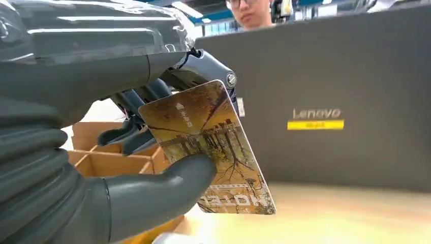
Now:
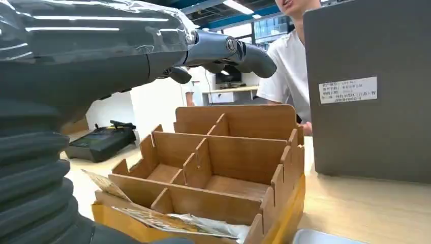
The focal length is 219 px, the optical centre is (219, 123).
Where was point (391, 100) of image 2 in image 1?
[255, 119]
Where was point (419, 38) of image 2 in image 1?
[265, 73]
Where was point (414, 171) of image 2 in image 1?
[281, 175]
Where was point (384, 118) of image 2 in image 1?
[253, 133]
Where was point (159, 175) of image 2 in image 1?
hidden
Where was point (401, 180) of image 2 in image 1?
[274, 183]
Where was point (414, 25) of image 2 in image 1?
[260, 62]
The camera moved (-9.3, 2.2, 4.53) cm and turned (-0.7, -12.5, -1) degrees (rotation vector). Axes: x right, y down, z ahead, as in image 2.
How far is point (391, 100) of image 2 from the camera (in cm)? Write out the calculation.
Same point in image 1: (255, 119)
Lens distortion: small
Corrected for the turn = (255, 119) rotated by (0.7, 12.5, 1) degrees = (307, 117)
Parallax in x = 307 - 391 = -84 px
Pixels from centre = 307 - 219 = 88 px
Depth = (focal length * move right - pixels from centre * move ahead) / parallax = (219 * (-9.3) - 88 * 4.53) / (-84) = (-2036.7 - 398.64) / (-84) = -2435.34 / (-84) = 29.0 cm
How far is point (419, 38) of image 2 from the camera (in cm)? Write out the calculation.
Same point in image 1: (265, 73)
Lens distortion: small
Corrected for the turn = (265, 73) rotated by (0.7, 12.5, 1) degrees = (319, 68)
Parallax in x = 319 - 419 = -100 px
Pixels from centre = 319 - 219 = 100 px
Depth = (focal length * move right - pixels from centre * move ahead) / parallax = (219 * (-9.3) - 100 * 4.53) / (-100) = (-2036.7 - 453) / (-100) = -2489.7 / (-100) = 24.9 cm
